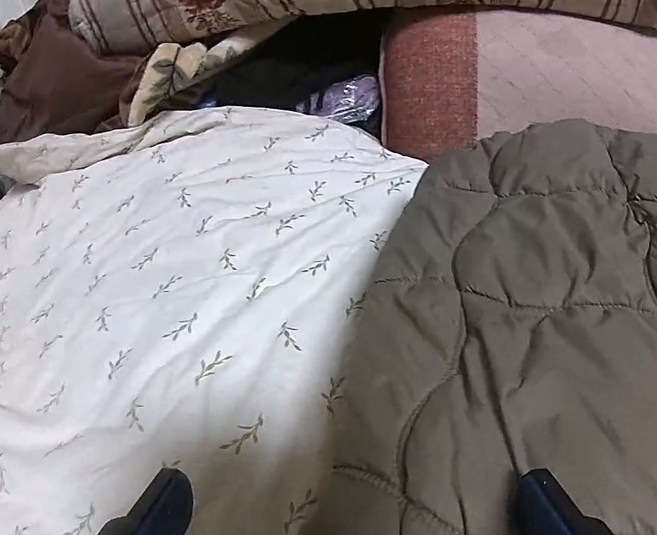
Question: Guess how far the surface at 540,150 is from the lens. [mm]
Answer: 236

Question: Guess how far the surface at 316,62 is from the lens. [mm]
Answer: 510

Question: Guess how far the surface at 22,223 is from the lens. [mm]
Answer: 413

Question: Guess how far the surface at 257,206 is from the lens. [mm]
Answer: 372

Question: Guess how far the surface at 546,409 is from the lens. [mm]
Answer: 113

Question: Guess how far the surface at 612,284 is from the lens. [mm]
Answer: 145

